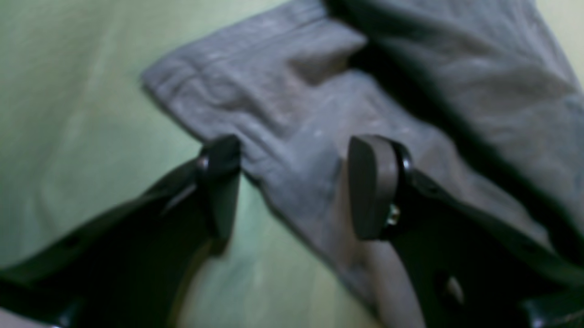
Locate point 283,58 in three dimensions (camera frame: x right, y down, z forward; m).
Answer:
(-0.007, -0.055, 0.125)

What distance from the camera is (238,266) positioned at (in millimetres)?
110

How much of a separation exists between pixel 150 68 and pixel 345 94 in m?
0.094

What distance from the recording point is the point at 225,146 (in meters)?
0.090

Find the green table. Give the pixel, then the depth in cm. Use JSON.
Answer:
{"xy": [69, 114], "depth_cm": 10.2}

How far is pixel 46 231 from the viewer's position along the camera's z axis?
0.097 m

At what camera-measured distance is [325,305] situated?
11.3 centimetres

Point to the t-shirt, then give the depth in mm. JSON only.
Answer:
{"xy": [282, 114], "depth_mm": 124}

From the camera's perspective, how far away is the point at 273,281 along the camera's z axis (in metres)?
0.111

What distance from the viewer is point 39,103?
0.328 ft

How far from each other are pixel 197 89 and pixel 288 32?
0.058 meters

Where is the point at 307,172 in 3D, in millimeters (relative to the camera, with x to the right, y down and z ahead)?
(5, 3, 110)

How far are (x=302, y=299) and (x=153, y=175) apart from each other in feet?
0.284

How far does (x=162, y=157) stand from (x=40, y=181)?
4.7 cm

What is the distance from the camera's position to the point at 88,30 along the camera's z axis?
108 mm

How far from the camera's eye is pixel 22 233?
0.096 m
